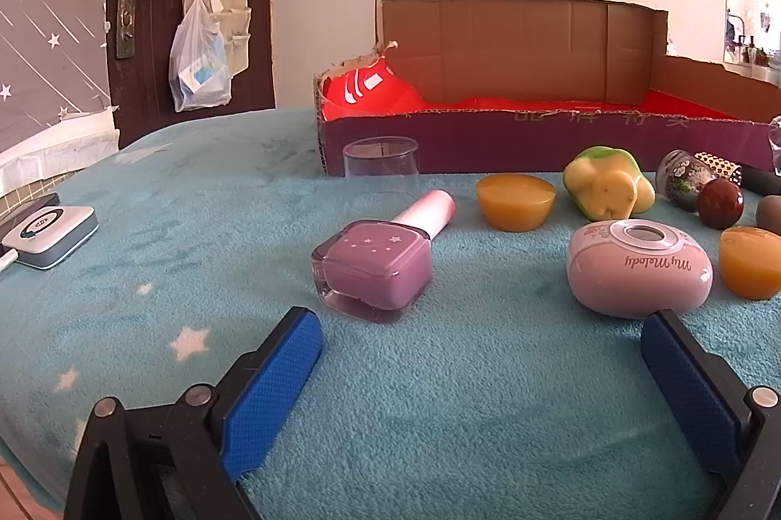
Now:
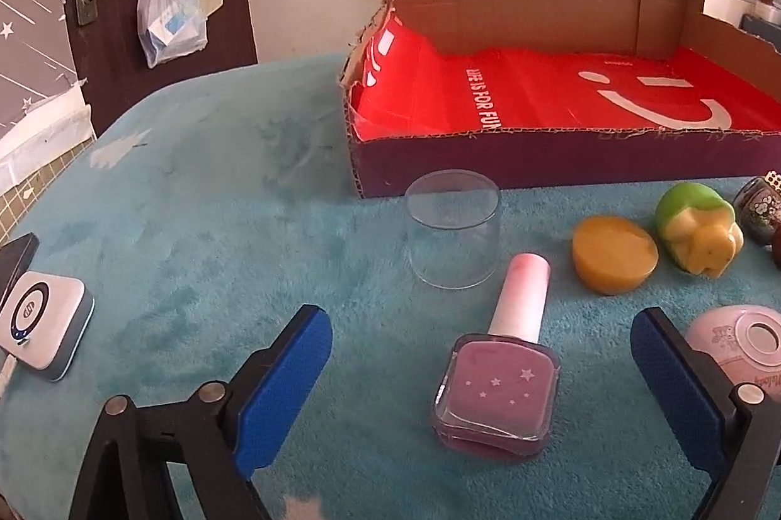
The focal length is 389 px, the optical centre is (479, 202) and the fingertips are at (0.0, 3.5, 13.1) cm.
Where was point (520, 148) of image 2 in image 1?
[450, 129]
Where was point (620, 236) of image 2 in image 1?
[523, 183]
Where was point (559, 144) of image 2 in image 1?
[482, 124]
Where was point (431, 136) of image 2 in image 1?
[377, 116]
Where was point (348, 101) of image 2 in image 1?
[319, 91]
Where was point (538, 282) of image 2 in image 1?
[437, 205]
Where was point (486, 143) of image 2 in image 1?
[420, 122]
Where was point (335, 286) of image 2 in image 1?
[285, 217]
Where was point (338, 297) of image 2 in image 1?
[284, 222]
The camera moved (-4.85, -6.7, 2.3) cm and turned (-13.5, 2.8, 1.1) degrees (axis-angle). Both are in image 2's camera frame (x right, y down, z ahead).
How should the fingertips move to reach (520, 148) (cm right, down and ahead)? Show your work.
In image 1: (450, 129)
Lens distortion: small
Corrected for the turn = (450, 129) rotated by (13.5, -2.8, -1.1) degrees = (425, 28)
Parallax in y = 28 - 148 = -120 px
Pixels from centre = 28 - 202 = -174 px
Depth = (focal length * move down - pixels from centre * move ahead) / parallax = (389 * (-6.7) - (-174) * 2.3) / (-120) = (-2606.3 - (-400.2)) / (-120) = -2206.1 / (-120) = 18.4 cm
Right of the camera = (x - centre x) * depth / focal length = (520 - 479) * 18.4 / 389 = 1.9 cm
Down from the camera = (y - centre y) * depth / focal length = (148 - 202) * 18.4 / 389 = -2.6 cm
From the fingertips = (right, down, depth) - fingertips = (1.9, -2.6, 18.4) - (0.0, 3.5, 13.1) = (1.9, -6.1, 5.3) cm
Would closing now pinch that exact spot? no
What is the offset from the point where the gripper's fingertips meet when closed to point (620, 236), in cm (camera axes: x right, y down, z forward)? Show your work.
In image 1: (523, 183)
Lens distortion: small
Corrected for the turn = (523, 183) rotated by (13.5, -2.8, -1.1) degrees = (504, 88)
Parallax in y = 88 - 236 = -148 px
Pixels from centre = 88 - 202 = -114 px
Depth = (focal length * move down - pixels from centre * move ahead) / parallax = (389 * (-6.7) - (-114) * 2.3) / (-148) = (-2606.3 - (-262.2)) / (-148) = -2344.1 / (-148) = 15.8 cm
Right of the camera ~ 6.0 cm
Down from the camera ~ 1.5 cm
From the fingertips = (right, down, depth) - fingertips = (6.0, 1.5, 15.8) - (0.0, 3.5, 13.1) = (6.0, -2.0, 2.7) cm
Would closing now pinch that exact spot? no
